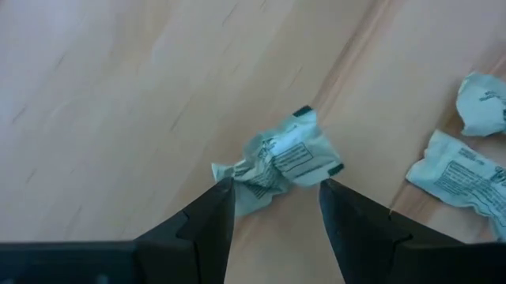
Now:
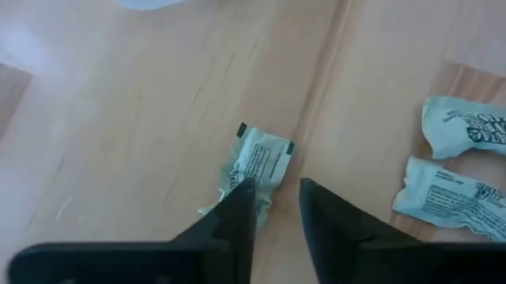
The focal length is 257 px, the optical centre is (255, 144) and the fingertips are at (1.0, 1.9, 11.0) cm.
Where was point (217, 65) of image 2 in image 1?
out of view
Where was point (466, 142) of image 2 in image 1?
[499, 124]
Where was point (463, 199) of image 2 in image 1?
[479, 179]
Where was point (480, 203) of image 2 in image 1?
[492, 187]
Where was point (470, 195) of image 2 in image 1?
[486, 177]
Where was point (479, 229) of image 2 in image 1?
[484, 211]
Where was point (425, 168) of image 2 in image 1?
[449, 143]
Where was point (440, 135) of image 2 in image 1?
[474, 112]
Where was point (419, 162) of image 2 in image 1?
[443, 136]
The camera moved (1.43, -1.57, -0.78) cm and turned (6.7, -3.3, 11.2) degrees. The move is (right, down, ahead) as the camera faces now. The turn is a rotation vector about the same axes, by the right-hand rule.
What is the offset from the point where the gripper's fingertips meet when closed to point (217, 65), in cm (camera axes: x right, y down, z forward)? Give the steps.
Match in image 1: out of view, so can't triangulate
Estimated depth ≈ 13.0 cm
Right of the camera = (x - centre x) · depth / focal length = (217 - 255) · 13.0 / 257 = -1.9 cm
Down from the camera = (y - centre y) · depth / focal length = (65 - 144) · 13.0 / 257 = -4.0 cm
From the fingertips = (right, down, depth) - fingertips = (-1.9, -4.0, 13.0) - (1.0, 1.9, 11.0) = (-2.9, -5.9, 2.0) cm
Between the fingers? no
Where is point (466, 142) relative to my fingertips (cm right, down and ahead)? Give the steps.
Match in image 1: (499, 124)
Lens distortion: small
With the camera's turn undone = (499, 124) rotated by (-6.7, 3.3, -11.2) degrees = (519, 103)
Disparity in x = 519 - 466 = 53 px
Pixels from centre = 519 - 255 = 264 px
Depth = (focal length · move right - pixels from centre · move ahead) / disparity = (257 · 1.43 - 264 · (-0.78)) / 53 = (367.51 - (-205.92)) / 53 = 573.43 / 53 = 10.8 cm
Right of the camera = (x - centre x) · depth / focal length = (466 - 255) · 10.8 / 257 = 8.9 cm
Down from the camera = (y - centre y) · depth / focal length = (142 - 144) · 10.8 / 257 = -0.1 cm
From the fingertips = (right, down, depth) - fingertips = (8.9, -0.1, 10.8) - (1.0, 1.9, 11.0) = (7.9, -2.0, -0.2) cm
Between the fingers? no
